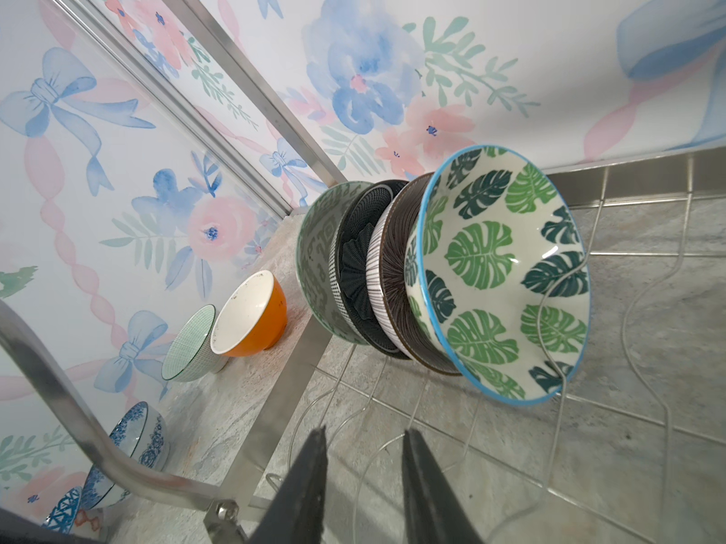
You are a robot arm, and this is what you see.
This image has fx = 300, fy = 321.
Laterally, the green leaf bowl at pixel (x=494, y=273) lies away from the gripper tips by 9cm right.
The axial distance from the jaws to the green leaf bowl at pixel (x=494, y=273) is 12cm.
